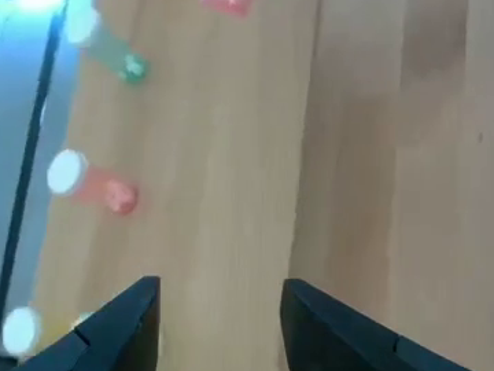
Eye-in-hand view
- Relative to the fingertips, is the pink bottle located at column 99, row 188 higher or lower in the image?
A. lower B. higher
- B
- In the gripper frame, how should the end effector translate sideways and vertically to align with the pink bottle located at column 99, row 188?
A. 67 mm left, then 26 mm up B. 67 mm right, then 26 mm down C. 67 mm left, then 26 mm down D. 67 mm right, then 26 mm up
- C
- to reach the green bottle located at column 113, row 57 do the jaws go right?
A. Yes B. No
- B
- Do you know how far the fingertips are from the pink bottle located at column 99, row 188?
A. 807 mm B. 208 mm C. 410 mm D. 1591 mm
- B
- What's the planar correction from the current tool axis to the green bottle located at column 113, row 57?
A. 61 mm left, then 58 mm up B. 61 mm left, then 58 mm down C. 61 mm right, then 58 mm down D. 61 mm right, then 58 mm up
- A
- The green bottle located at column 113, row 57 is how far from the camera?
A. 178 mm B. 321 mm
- B
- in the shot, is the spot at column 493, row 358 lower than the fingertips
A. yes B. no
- A
